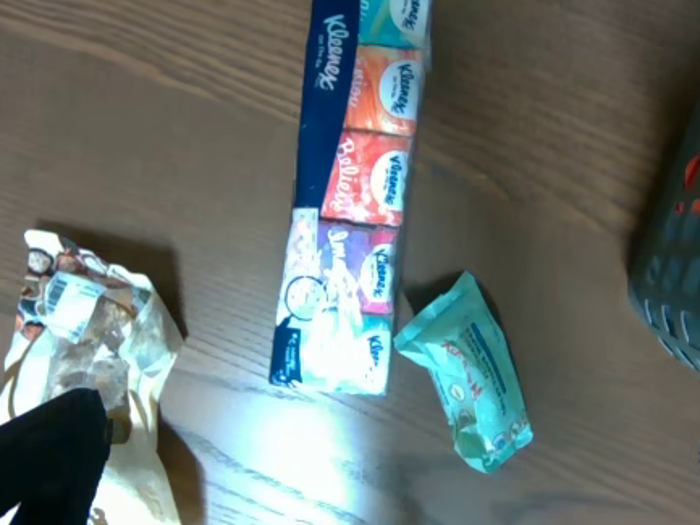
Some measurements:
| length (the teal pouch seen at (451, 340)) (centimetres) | 12 |
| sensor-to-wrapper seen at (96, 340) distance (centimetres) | 34 |
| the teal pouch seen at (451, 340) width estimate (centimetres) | 5 |
